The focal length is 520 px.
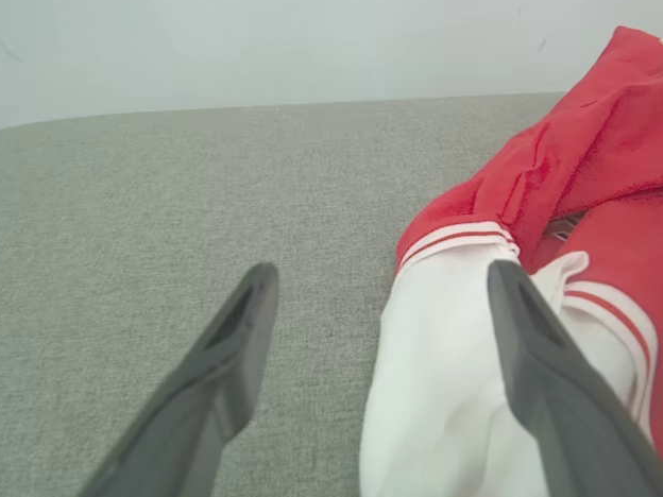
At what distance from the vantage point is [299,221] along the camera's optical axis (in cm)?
28.0

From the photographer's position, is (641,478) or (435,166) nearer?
(641,478)

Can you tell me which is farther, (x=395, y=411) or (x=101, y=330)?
(x=101, y=330)

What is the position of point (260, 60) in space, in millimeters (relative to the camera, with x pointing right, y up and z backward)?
(-77, 209, -588)

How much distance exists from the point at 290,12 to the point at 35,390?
0.473 metres

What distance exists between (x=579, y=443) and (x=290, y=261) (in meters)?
0.194

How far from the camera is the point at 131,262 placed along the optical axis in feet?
0.871

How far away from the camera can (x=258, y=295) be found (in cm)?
9.9

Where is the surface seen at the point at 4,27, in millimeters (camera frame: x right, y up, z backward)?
(-341, 233, -567)

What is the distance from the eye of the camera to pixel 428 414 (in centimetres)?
13.2

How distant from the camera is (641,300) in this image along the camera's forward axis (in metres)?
0.154

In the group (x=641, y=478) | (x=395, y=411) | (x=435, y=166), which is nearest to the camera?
(x=641, y=478)

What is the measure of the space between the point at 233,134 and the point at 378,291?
208 millimetres

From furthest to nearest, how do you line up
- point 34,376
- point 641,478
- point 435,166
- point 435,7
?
point 435,7
point 435,166
point 34,376
point 641,478

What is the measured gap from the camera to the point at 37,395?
0.208 m

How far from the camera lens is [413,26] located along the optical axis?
1.870 ft

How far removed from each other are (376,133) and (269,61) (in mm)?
274

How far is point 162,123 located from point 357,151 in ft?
0.565

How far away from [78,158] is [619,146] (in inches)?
13.49

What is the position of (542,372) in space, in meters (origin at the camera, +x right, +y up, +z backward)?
(0.034, -0.020, -0.081)

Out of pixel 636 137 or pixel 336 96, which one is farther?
pixel 336 96

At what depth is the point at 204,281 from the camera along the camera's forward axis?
248 mm

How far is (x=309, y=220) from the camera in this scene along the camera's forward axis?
0.917ft
